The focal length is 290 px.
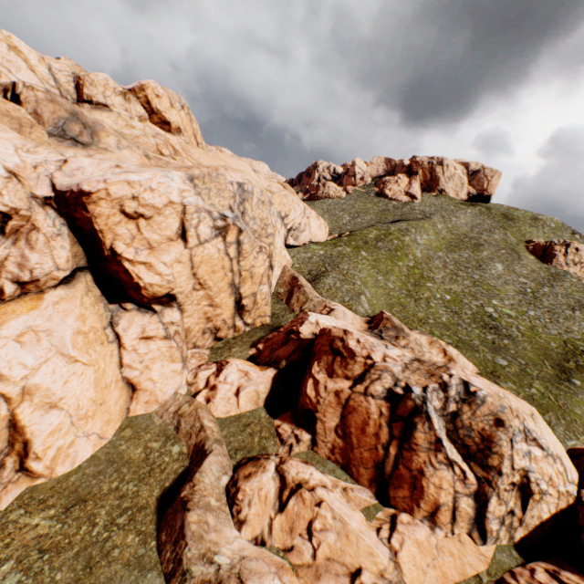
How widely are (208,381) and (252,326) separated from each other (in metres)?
9.53

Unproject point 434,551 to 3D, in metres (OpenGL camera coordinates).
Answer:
(7.02, -12.76, -14.35)

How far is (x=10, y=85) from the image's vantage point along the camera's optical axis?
79.2 ft

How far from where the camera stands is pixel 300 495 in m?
15.0

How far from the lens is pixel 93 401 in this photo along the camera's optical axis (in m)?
17.4

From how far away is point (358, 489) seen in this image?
1681 centimetres

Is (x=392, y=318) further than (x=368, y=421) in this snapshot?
Yes

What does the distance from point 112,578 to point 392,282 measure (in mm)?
42529

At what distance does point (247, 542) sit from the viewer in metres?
13.6

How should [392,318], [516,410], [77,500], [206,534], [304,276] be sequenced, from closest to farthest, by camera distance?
[206,534]
[77,500]
[516,410]
[392,318]
[304,276]

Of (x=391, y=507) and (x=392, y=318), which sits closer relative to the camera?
(x=391, y=507)

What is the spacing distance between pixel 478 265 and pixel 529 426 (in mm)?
45375

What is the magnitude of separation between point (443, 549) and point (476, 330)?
1174 inches

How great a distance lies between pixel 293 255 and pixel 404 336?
874 inches

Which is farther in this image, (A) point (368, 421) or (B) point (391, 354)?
(B) point (391, 354)

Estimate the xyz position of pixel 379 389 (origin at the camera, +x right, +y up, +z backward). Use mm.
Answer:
(5652, -6303, -18938)

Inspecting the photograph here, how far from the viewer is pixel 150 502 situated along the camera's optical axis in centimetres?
1462

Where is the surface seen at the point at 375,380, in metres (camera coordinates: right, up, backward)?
(5.58, -5.94, -19.50)

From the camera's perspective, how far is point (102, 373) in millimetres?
18656

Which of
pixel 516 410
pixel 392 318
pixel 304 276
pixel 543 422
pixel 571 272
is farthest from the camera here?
pixel 571 272

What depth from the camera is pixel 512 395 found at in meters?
19.9

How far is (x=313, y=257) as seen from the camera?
150ft

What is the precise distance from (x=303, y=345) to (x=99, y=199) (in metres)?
18.3
